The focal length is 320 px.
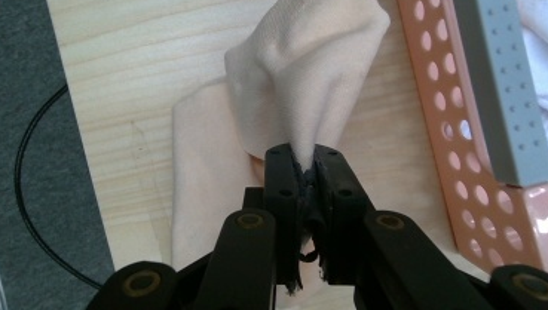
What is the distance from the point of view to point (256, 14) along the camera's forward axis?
6.96 inches

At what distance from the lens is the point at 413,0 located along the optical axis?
6.17 inches

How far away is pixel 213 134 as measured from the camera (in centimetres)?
15.9

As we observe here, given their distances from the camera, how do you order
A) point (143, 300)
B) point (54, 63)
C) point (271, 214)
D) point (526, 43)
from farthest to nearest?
1. point (54, 63)
2. point (526, 43)
3. point (271, 214)
4. point (143, 300)

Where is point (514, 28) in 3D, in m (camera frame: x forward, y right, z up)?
(0.095, 0.072, 0.038)

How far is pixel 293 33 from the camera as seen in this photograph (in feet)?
0.366

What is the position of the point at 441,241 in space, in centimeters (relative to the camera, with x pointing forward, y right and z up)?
(18.3, 9.6, -4.9)

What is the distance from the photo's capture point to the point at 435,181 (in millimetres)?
182

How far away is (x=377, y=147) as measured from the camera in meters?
0.181

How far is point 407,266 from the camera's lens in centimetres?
6.0

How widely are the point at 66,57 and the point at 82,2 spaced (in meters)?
0.031

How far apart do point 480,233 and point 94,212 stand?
0.855 meters

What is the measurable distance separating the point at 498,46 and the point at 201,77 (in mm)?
135

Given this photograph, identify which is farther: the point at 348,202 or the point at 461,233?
the point at 461,233

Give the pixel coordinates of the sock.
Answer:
(308, 89)

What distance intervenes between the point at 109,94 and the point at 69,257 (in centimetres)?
81.1

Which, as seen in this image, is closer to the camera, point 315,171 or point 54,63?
point 315,171

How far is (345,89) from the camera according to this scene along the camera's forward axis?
117 mm
